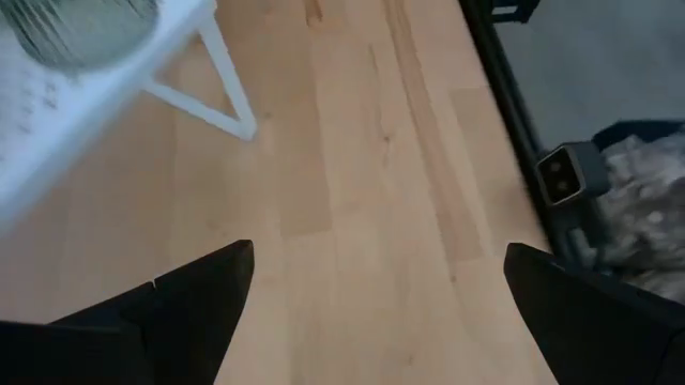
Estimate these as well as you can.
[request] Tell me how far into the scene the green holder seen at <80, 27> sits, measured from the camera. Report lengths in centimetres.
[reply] The green holder seen at <80, 27> has a depth from the camera of 16.1 cm.
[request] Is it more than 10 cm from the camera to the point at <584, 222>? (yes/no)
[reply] Yes
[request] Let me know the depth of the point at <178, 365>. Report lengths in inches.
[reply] The estimated depth of the point at <178, 365> from the camera is 2.7 in.
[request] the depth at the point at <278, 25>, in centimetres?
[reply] The depth of the point at <278, 25> is 39.8 cm.
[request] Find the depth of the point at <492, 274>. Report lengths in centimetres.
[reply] The z-distance from the camera to the point at <492, 274> is 29.9 cm.
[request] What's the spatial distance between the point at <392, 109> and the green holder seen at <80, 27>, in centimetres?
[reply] The Euclidean distance from the point at <392, 109> to the green holder seen at <80, 27> measures 26.4 cm.
